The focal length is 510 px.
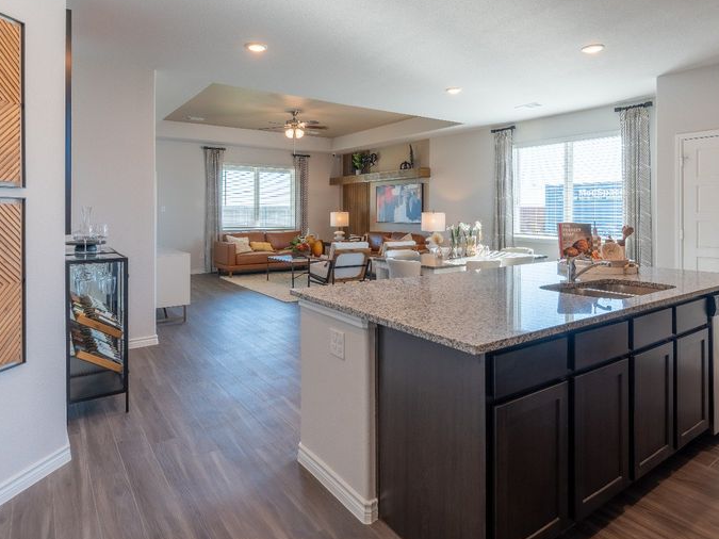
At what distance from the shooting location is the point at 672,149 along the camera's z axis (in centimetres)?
474

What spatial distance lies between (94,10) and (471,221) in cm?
639

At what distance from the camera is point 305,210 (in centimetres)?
1170

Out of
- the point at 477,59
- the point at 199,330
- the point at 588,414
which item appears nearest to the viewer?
the point at 588,414

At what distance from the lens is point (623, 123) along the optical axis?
6.17 m

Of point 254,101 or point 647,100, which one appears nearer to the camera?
point 647,100

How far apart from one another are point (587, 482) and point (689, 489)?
72cm

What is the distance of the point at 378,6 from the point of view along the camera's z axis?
130 inches

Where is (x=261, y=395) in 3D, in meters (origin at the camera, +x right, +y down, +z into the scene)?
(-0.65, 0.85, 3.47)

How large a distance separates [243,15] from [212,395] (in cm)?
254

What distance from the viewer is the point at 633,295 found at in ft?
7.97

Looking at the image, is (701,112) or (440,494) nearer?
(440,494)

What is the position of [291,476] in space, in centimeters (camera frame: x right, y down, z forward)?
(-31, 95, 237)

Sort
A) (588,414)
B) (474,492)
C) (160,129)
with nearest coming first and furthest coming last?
(474,492) < (588,414) < (160,129)

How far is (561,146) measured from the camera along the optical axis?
7.14 m

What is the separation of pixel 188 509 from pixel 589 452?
1592 mm

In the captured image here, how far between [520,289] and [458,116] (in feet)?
16.9

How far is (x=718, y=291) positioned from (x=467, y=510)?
1.94 metres

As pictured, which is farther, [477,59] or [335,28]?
[477,59]

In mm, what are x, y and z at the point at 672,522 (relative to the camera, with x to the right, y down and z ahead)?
(1218, 983, 1956)

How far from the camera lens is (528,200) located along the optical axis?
7648 mm

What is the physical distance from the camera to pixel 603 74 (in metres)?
4.85

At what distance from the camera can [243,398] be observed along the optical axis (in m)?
3.41
